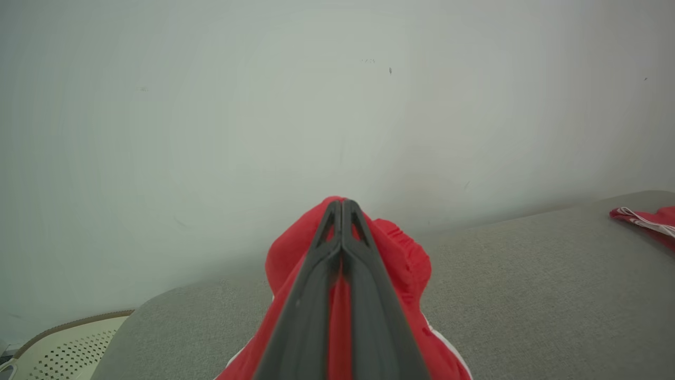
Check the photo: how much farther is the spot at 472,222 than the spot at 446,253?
171 millimetres.
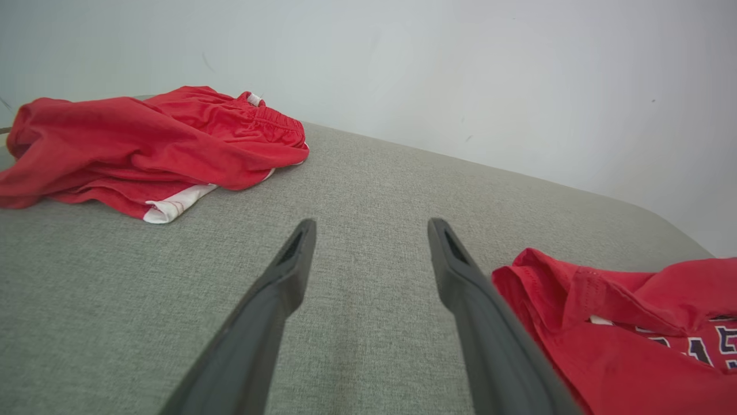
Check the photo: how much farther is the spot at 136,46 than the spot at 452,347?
328 millimetres.
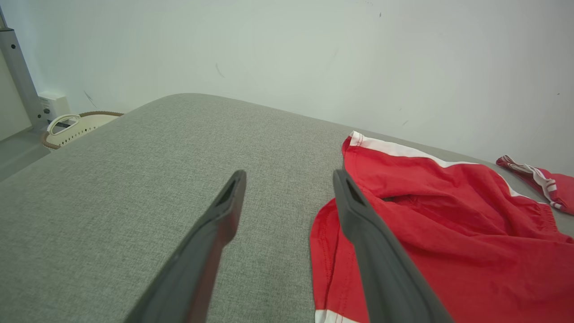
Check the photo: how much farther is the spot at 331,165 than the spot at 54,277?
151 millimetres.
